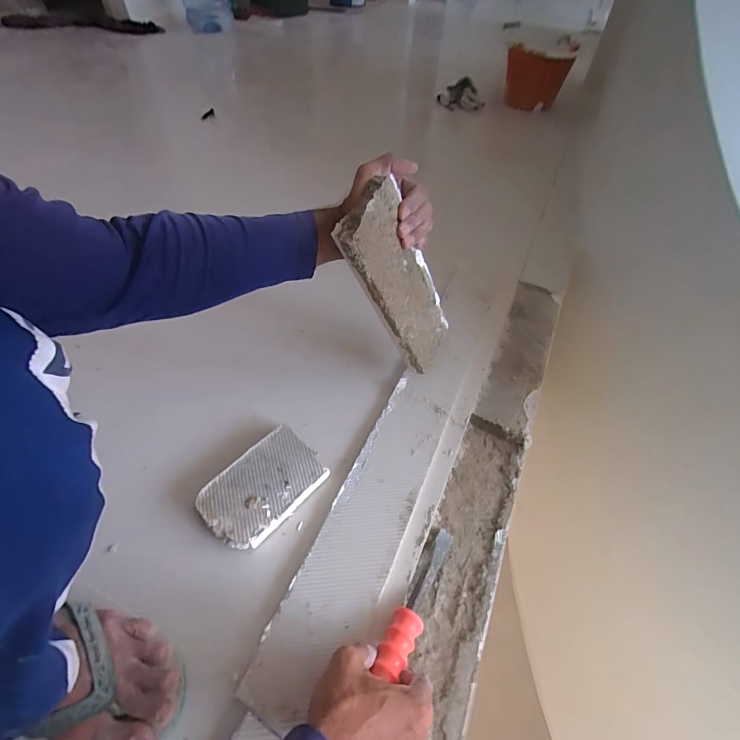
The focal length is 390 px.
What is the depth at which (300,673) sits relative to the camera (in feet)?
1.290

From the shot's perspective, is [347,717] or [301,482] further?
[301,482]

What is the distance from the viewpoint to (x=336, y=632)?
41.7 cm

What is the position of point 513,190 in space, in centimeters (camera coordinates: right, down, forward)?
(54.8, -68.5, 150.2)

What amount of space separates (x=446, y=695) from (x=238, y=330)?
23.73 inches

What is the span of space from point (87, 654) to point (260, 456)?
9.82 inches

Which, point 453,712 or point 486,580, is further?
point 486,580

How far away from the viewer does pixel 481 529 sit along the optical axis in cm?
53.5

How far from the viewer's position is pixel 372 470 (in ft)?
1.763

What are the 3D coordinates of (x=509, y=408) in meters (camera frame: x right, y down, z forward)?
(0.224, 0.061, 0.633)

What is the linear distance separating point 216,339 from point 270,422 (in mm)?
209

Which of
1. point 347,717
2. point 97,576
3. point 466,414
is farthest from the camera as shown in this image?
point 466,414

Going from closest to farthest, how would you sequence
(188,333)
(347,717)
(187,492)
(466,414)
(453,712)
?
(347,717) → (453,712) → (187,492) → (466,414) → (188,333)

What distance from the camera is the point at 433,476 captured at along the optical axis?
1.772ft

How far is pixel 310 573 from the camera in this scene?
452 mm

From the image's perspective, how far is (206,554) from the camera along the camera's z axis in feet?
1.562

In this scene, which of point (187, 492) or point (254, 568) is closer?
point (254, 568)

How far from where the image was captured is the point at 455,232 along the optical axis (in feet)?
5.466

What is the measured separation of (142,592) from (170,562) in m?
0.038

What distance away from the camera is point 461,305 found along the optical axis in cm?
76.8

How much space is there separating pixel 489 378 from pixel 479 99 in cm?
140.9

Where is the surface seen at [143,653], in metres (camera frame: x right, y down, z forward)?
(-0.226, 0.283, 0.393)

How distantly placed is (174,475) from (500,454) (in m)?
0.477
